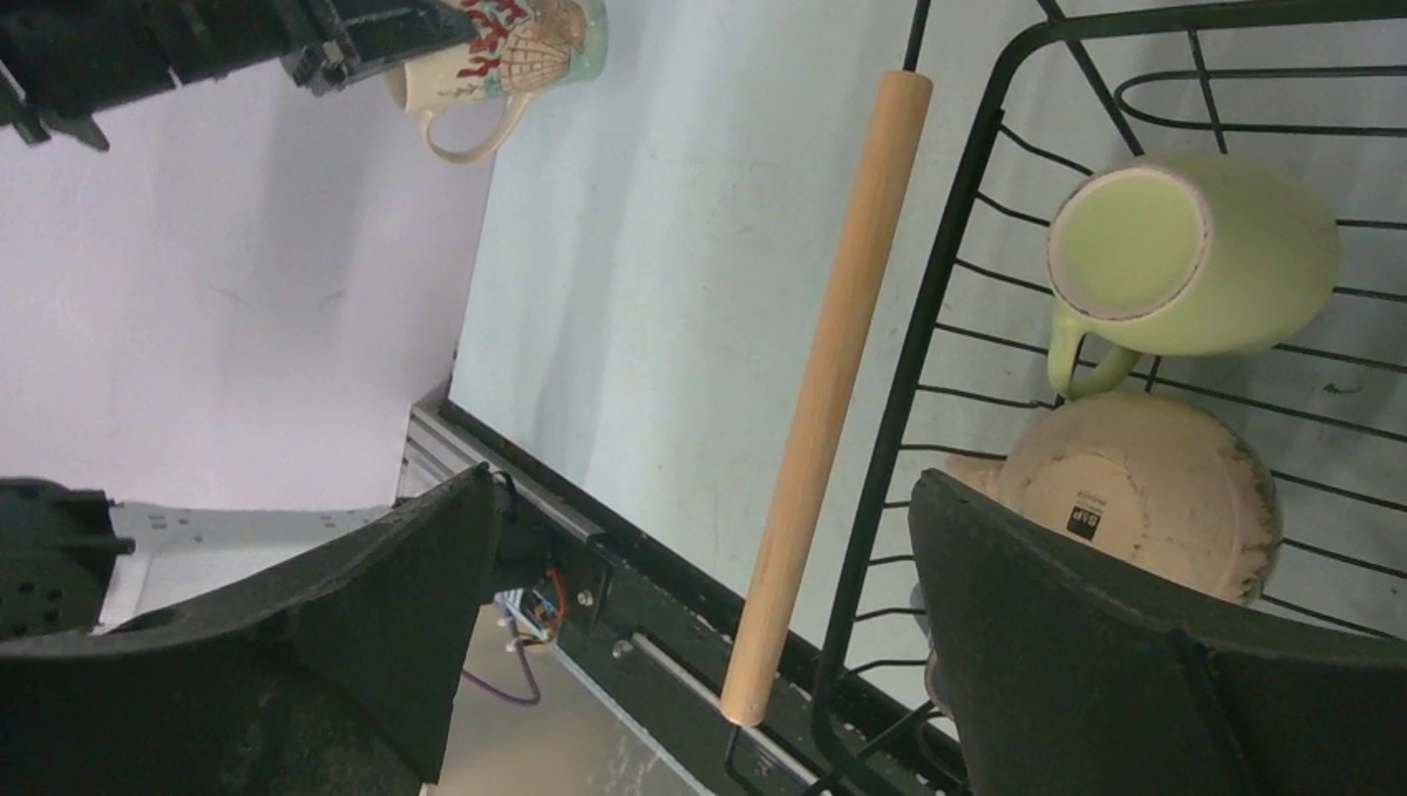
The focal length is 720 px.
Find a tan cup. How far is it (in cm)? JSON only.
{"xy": [1130, 473], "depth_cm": 26.1}
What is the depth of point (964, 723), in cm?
11.6
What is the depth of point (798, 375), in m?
0.505
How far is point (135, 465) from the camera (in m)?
0.703
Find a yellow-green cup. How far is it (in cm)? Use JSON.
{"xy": [1193, 257], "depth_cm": 23.6}
